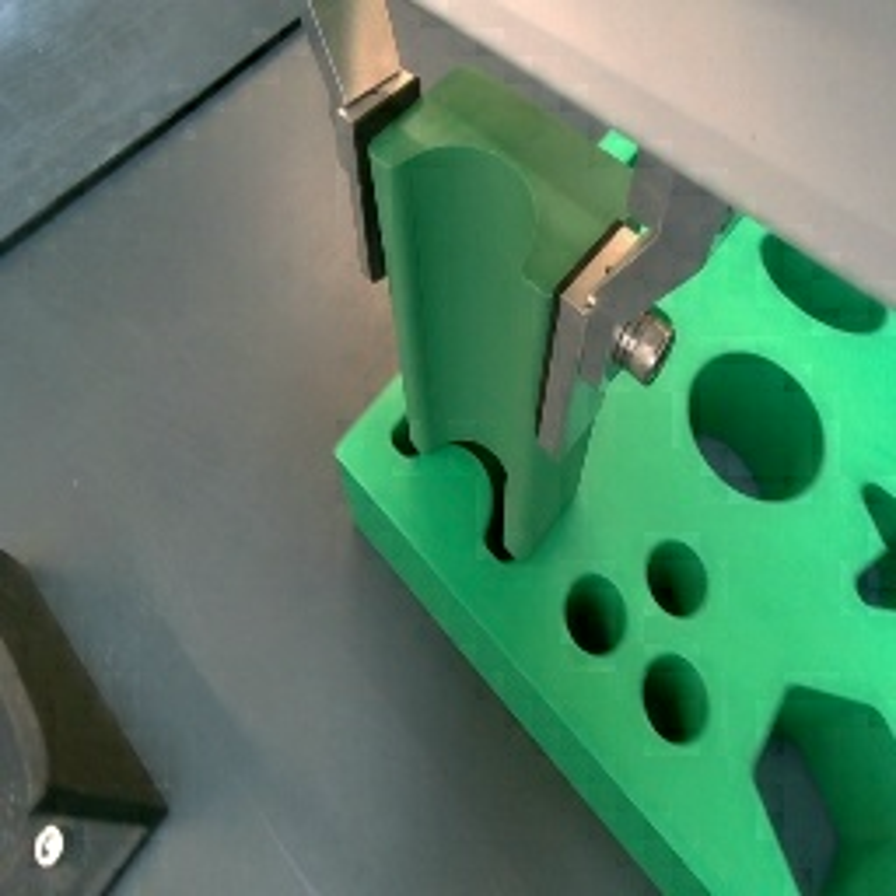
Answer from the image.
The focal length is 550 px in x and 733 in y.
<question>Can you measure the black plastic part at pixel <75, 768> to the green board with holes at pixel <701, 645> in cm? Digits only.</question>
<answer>20.6</answer>
